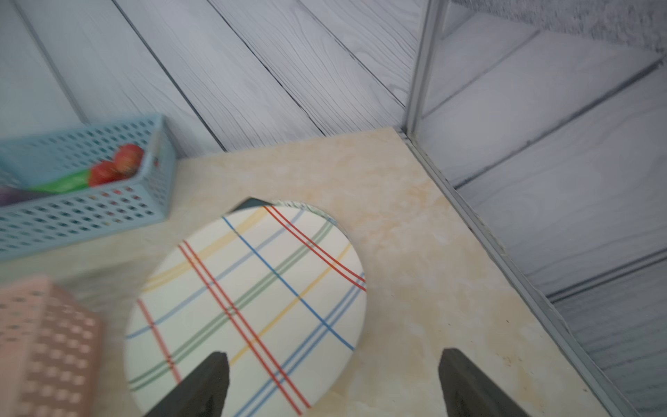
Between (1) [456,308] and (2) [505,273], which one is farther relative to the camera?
(2) [505,273]

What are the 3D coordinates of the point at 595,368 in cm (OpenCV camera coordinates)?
(26.7, 13.8, 23.4)

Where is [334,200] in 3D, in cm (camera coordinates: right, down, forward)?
(0.6, -3.0, 37.8)

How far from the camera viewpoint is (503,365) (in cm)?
23.5

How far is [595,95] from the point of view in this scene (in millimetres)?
257

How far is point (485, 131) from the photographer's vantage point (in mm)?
402

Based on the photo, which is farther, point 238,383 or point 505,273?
point 505,273

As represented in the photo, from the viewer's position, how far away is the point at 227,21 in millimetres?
372

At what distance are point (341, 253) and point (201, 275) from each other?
179 mm

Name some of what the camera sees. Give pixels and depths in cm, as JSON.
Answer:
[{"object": "plaid plate", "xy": [246, 307], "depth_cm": 27.3}]

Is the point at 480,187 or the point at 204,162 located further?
the point at 204,162

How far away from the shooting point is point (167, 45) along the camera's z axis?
382 mm

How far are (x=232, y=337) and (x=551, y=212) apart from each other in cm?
43.1

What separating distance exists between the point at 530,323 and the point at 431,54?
435 mm

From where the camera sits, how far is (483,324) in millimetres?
258

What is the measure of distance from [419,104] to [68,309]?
611 mm

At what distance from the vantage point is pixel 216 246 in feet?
1.05

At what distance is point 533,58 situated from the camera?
31.3cm
